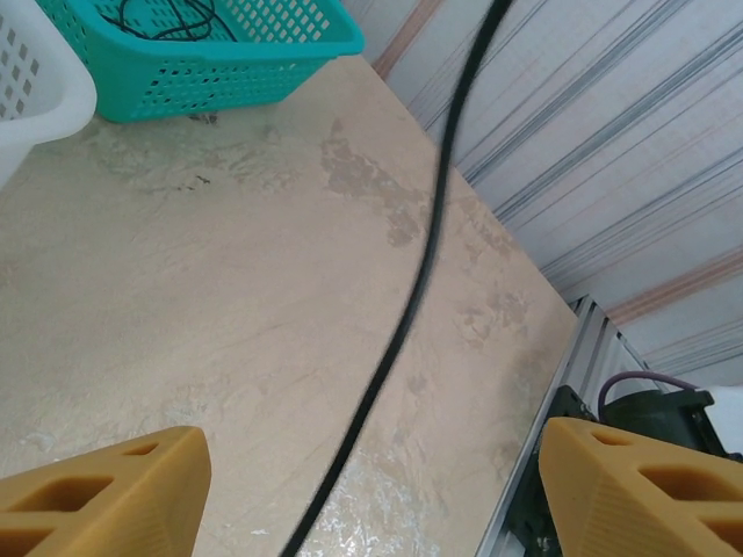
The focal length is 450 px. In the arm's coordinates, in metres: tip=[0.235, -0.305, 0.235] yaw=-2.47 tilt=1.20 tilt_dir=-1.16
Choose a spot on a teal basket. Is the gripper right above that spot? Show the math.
Teal basket: at (148, 80)
Going straight down, the gripper lands at: (140, 547)
Offset right in the picture ≈ -0.091 m
Offset up in the picture ≈ 0.263 m
Picture right, in the arm's axes = (cos(yaw), sin(yaw)) = (cos(-2.47), sin(-2.47)) = (-0.783, -0.622)
Picture up, in the arm's axes = (-sin(yaw), cos(yaw)) = (0.622, -0.783)
Move = offset right × picture right + offset up × picture up = -0.091 × (-0.783, -0.622) + 0.263 × (0.622, -0.783) = (0.235, -0.149) m
New position = tip + move = (0.235, -0.305) + (0.235, -0.149) = (0.470, -0.454) m
Length of the move = √(0.235² + (-0.149)²) = 0.278 m
Lined up (within 0.02 m)? 0.278 ≥ 0.02, so no
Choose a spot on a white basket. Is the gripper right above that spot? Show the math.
White basket: at (48, 89)
Going straight down, the gripper lands at: (140, 547)
Offset right in the picture ≈ -0.125 m
Offset up in the picture ≈ 0.187 m
Picture right, in the arm's axes = (cos(yaw), sin(yaw)) = (cos(-2.47), sin(-2.47)) = (-0.783, -0.622)
Picture up, in the arm's axes = (-sin(yaw), cos(yaw)) = (0.622, -0.783)
Move = offset right × picture right + offset up × picture up = -0.125 × (-0.783, -0.622) + 0.187 × (0.622, -0.783) = (0.214, -0.069) m
New position = tip + move = (0.235, -0.305) + (0.214, -0.069) = (0.449, -0.374) m
Length of the move = √(0.214² + (-0.069)²) = 0.225 m
Lined up (within 0.02 m)? 0.225 ≥ 0.02, so no
